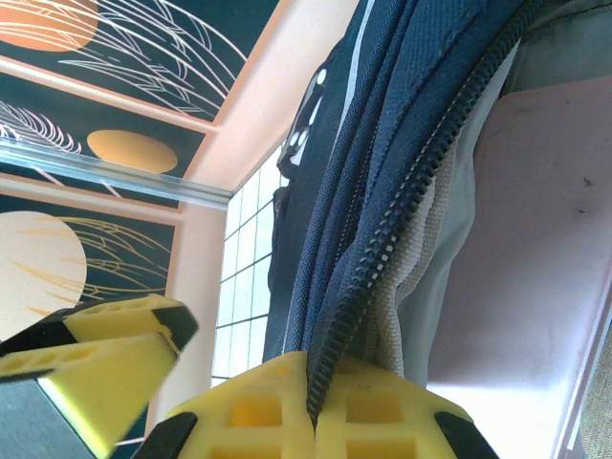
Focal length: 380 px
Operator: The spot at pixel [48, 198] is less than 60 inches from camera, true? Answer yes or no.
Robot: Yes
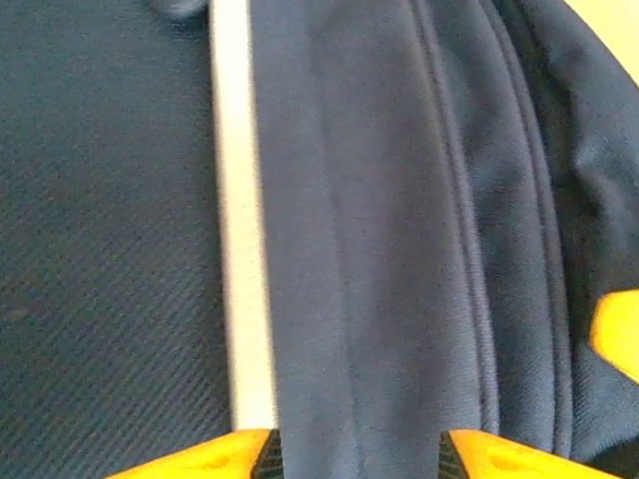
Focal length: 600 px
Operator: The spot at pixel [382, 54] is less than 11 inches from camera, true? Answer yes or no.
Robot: Yes
